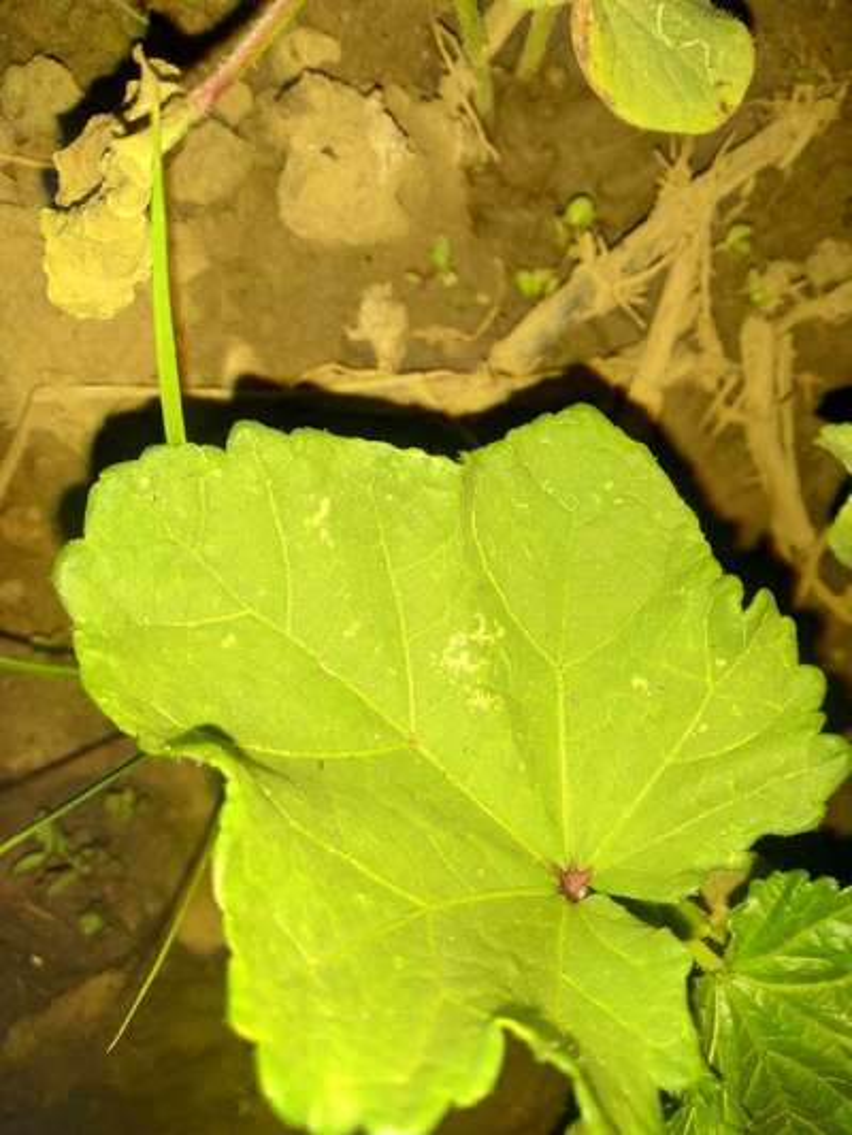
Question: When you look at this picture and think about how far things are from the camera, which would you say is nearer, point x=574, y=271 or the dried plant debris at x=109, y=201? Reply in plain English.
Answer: Depth-wise, of point x=574, y=271 and the dried plant debris at x=109, y=201, the nearer is the dried plant debris at x=109, y=201.

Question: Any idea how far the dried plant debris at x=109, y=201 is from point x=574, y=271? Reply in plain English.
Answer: In the real scene, the dried plant debris at x=109, y=201 and point x=574, y=271 are separated by 141 mm, point to point.

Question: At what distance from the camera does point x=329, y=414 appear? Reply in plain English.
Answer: The photo places point x=329, y=414 at a depth of 413 mm.

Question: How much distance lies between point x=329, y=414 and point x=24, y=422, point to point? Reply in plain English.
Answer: Measured point to point, point x=329, y=414 and point x=24, y=422 are 72 mm apart.

